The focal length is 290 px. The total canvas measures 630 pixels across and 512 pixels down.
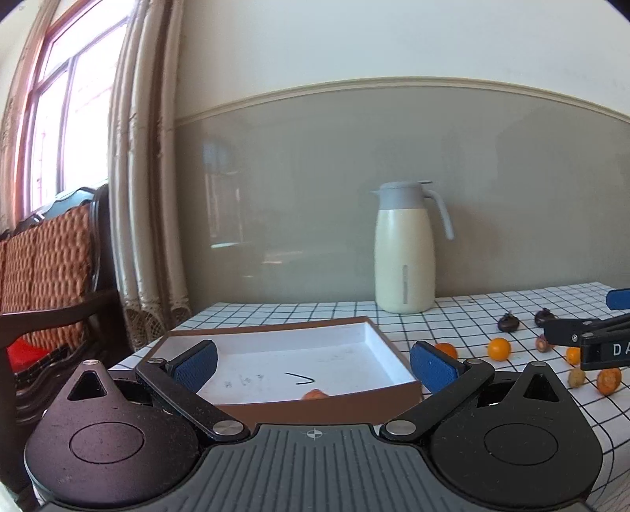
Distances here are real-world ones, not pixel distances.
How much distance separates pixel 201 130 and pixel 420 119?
60.6 centimetres

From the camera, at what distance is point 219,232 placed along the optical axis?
78.1 cm

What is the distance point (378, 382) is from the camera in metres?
0.349

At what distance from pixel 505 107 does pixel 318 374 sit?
80.1 centimetres

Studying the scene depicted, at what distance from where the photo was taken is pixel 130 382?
0.080m

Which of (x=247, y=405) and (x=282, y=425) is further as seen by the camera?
(x=247, y=405)

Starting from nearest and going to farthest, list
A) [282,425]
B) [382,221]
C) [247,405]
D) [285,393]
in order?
[282,425] < [247,405] < [285,393] < [382,221]

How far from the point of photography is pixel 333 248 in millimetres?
733

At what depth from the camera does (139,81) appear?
595 mm

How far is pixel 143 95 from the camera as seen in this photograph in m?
0.613

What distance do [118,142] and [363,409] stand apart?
85.0 cm

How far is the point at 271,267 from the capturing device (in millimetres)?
769

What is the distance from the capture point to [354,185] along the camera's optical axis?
69.9 cm

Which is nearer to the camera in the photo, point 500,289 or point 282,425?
point 282,425

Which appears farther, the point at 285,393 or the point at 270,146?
the point at 270,146

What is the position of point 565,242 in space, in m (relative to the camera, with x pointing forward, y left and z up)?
(0.605, -0.708, 0.082)

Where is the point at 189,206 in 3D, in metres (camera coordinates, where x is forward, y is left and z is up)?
(0.786, 0.363, 0.188)

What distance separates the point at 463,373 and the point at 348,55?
0.842 meters

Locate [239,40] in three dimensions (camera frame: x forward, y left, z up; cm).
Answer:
(68.6, 23.3, 71.9)

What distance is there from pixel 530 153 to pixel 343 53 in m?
0.580

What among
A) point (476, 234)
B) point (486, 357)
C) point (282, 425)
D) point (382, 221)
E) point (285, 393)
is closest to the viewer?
point (282, 425)

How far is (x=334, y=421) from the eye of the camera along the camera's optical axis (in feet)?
0.857

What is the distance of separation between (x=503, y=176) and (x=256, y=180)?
651 mm
